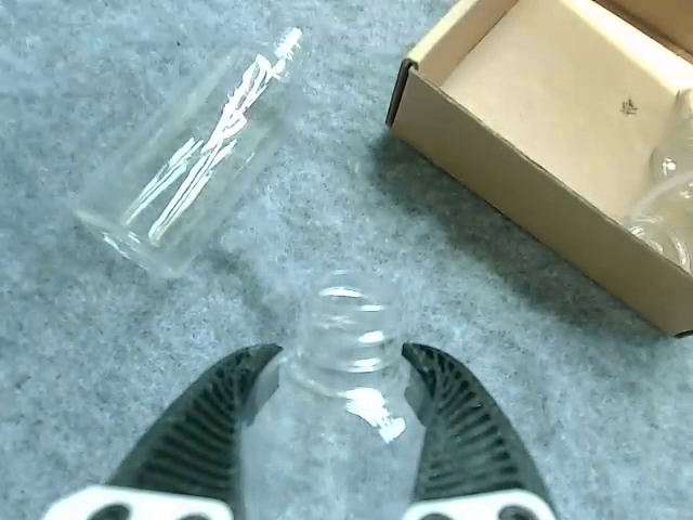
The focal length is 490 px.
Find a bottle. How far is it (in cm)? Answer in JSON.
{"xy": [157, 200], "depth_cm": 19.4}
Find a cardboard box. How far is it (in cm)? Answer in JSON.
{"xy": [539, 100], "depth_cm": 23.3}
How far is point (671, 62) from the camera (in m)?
0.252
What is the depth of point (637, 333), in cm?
19.7
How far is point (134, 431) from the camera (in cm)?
16.4
